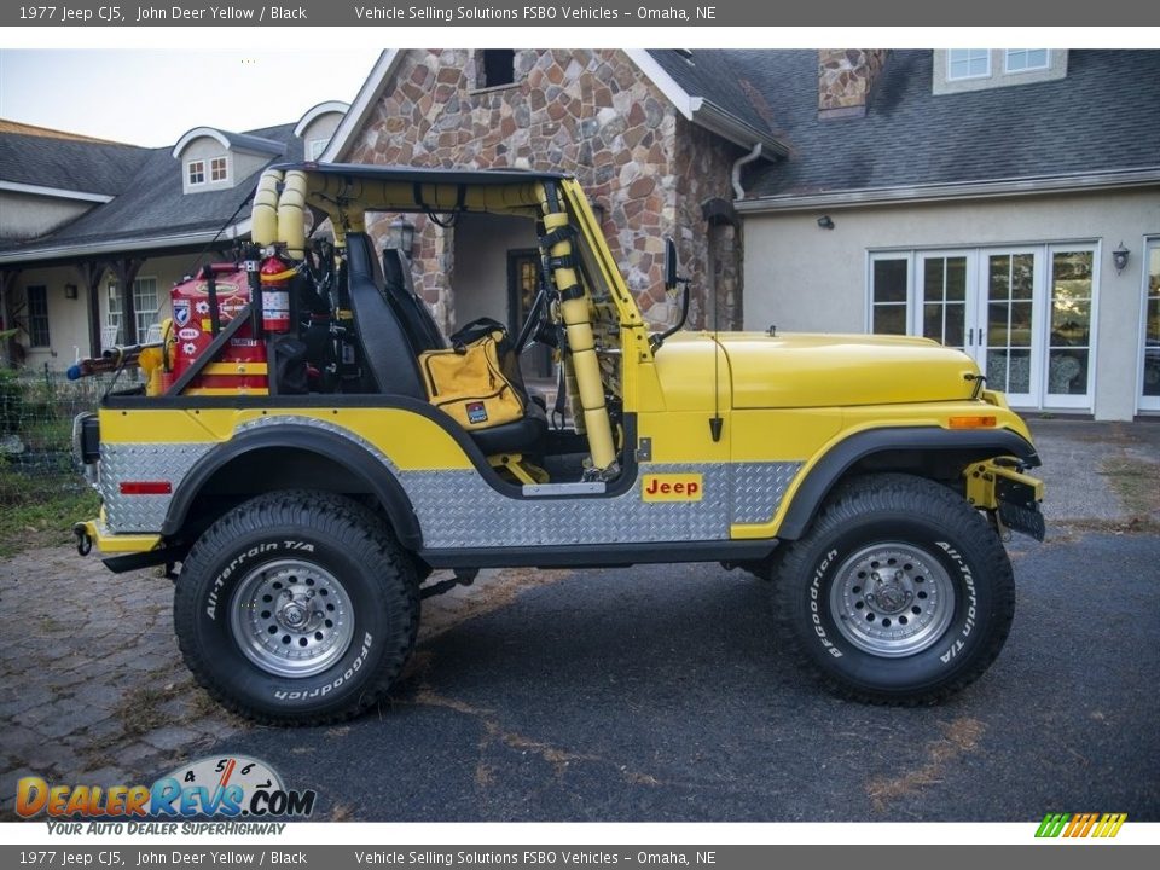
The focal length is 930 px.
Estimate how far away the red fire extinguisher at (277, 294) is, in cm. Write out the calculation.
Edges: (278, 257), (271, 333)
Real size ≈ 31.7 cm
Size in the image = √((278 - 271)² + (333 - 257)²) = 76 px
Distance = focal length × real size / size in the image = 930 × 31.7 / 76 = 387.9 cm
